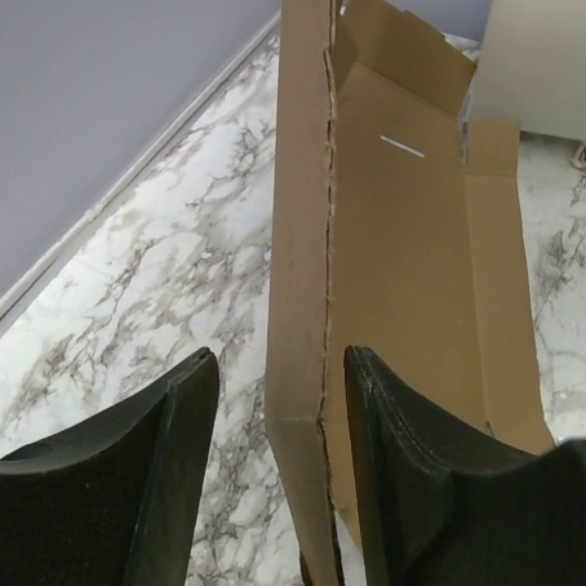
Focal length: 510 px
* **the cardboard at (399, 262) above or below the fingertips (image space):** above
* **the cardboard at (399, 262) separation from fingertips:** 0.31 meters
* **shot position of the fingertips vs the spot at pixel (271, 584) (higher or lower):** higher
